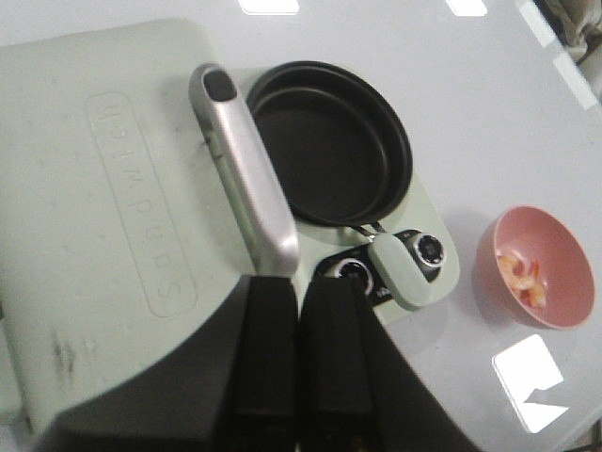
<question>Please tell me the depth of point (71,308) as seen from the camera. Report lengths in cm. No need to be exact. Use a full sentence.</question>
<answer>The distance from the camera to point (71,308) is 25 centimetres.</answer>
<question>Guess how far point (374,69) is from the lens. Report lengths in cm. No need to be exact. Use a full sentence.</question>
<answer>In this image, the depth of point (374,69) is roughly 60 centimetres.</answer>
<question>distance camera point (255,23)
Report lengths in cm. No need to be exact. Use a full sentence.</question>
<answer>Relative to the camera, point (255,23) sits at a depth of 54 centimetres.</answer>
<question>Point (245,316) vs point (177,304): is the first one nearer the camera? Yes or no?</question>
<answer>Yes</answer>
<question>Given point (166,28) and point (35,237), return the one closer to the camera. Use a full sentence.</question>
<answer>The nearer to the camera, of point (166,28) and point (35,237), is point (35,237).</answer>
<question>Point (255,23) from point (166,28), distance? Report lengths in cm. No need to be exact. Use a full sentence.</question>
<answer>distance from point (255,23) to point (166,28) is roughly 25 centimetres</answer>
